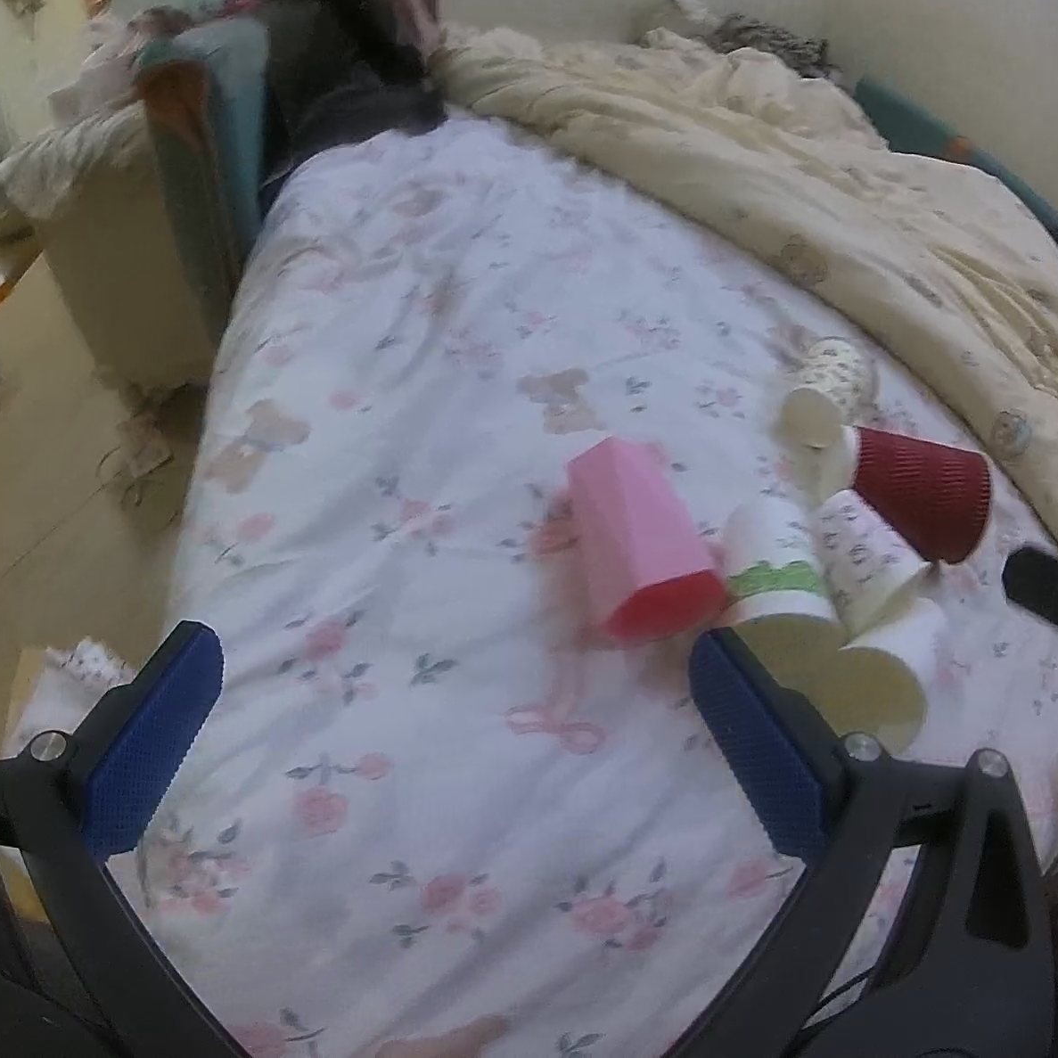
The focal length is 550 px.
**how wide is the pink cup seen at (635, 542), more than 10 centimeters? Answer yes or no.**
No.

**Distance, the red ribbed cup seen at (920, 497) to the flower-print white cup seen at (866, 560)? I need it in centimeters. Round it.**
9

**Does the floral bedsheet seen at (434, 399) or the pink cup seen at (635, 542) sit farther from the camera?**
floral bedsheet

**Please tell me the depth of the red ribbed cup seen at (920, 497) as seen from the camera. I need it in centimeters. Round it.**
26

